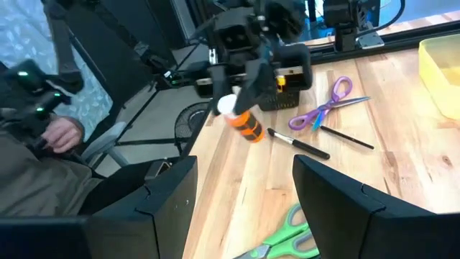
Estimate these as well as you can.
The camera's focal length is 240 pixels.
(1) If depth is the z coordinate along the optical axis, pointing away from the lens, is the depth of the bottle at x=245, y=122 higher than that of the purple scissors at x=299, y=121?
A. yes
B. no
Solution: B
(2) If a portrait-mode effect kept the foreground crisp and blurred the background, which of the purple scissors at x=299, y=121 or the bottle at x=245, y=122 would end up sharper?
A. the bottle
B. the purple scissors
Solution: A
